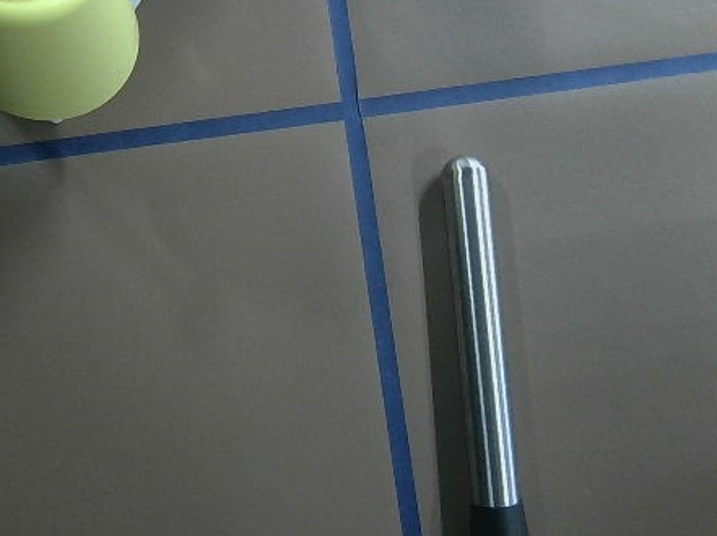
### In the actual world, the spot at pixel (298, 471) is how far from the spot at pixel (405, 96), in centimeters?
20.1

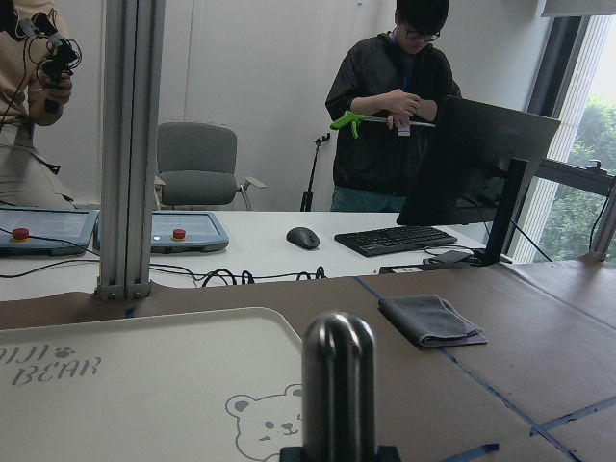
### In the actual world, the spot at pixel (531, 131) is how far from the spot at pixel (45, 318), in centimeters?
118.6

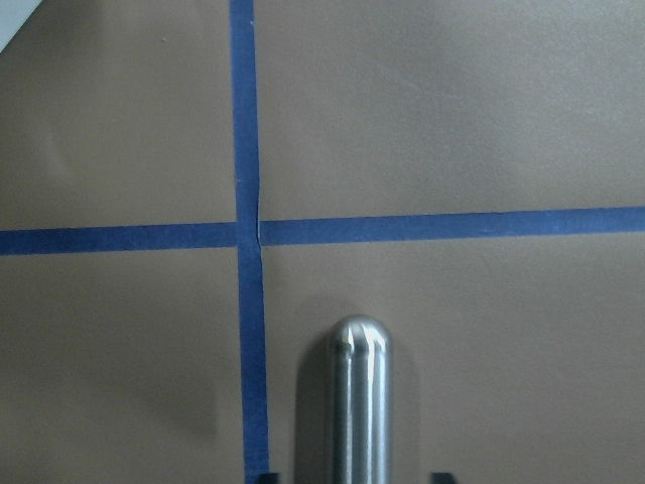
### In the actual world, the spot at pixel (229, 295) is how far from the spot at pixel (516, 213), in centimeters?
11.7

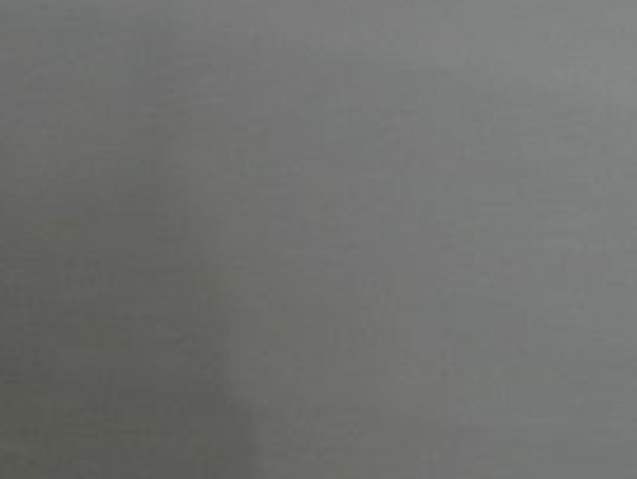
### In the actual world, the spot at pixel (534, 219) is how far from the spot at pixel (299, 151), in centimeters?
5.3

